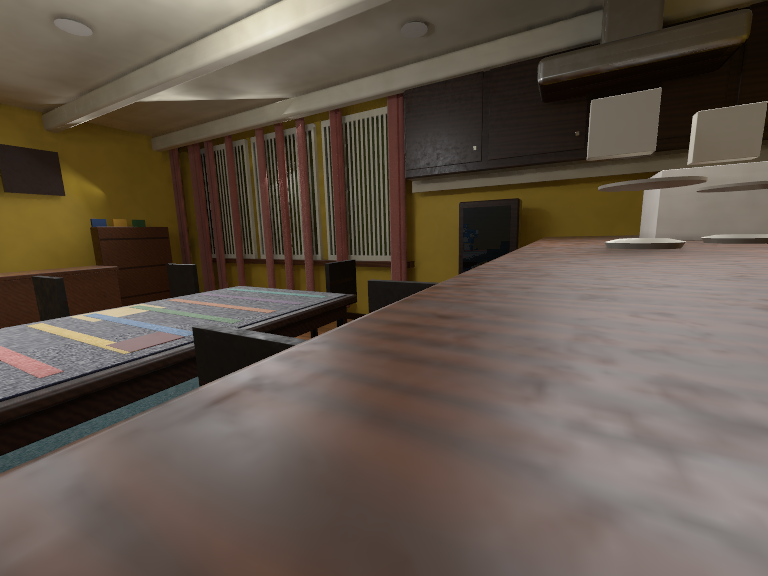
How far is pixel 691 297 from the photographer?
345mm

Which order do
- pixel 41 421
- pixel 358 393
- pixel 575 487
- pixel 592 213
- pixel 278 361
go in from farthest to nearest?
pixel 592 213 > pixel 41 421 > pixel 278 361 > pixel 358 393 > pixel 575 487

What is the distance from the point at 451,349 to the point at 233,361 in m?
0.957

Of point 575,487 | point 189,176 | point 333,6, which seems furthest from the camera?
point 189,176

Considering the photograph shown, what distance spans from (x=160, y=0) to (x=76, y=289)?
11.390 ft

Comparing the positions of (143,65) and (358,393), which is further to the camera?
(143,65)

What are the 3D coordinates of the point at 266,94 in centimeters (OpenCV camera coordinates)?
(-148.9, -245.2, 424.8)

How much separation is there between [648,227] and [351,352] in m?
2.078

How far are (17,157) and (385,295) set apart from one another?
18.593 feet

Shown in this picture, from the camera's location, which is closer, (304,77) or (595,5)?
(595,5)

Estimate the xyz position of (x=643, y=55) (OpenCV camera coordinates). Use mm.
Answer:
(1768, -1584, 2284)

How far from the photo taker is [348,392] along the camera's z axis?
16.0 centimetres

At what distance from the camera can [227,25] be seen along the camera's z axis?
2.839m

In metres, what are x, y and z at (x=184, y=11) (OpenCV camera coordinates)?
(-1.576, -2.185, 2.649)

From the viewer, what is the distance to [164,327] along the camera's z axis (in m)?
1.906

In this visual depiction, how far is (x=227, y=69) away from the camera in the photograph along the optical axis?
3.586 m

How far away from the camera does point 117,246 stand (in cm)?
508.7

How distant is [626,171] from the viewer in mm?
3042

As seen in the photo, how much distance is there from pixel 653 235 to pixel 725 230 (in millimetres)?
245

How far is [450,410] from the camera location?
5.55 inches

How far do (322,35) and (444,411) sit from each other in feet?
12.293

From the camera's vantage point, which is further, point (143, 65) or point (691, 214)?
point (143, 65)

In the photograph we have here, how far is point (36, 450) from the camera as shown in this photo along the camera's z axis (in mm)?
2017
